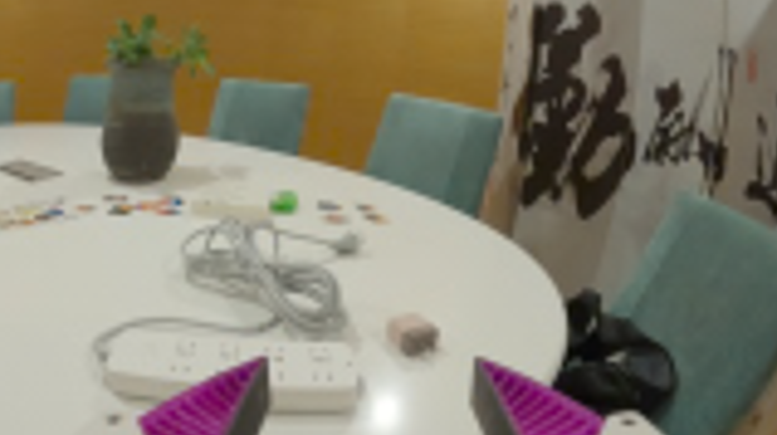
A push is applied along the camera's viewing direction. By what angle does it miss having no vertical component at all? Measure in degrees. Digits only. 18
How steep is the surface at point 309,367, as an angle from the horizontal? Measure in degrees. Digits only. 3
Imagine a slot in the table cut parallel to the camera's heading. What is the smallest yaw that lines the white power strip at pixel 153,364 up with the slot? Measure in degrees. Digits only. 76
